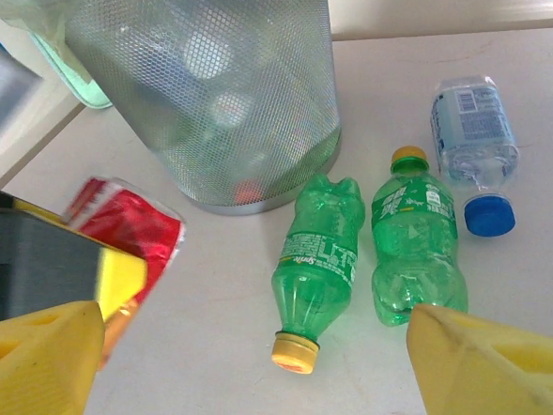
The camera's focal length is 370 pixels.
With respect to the gripper, is the blue cap located at <489, 216> located on the left or on the right?
A. right
B. left
A. right

Along the gripper's pointing direction, would the blue cap located at <489, 216> lie beyond a 40 centimetres advance?
A. No
B. Yes
A. No

Would the gripper have to move left or right to meet the red-labelled plastic bottle located at <130, 237>?
A. left
B. right
A. left

I'd like the distance from the camera to the red-labelled plastic bottle located at <130, 237>.
A. 9.0 centimetres
B. 2.0 centimetres
C. 19.0 centimetres
D. 4.3 centimetres
C. 19.0 centimetres

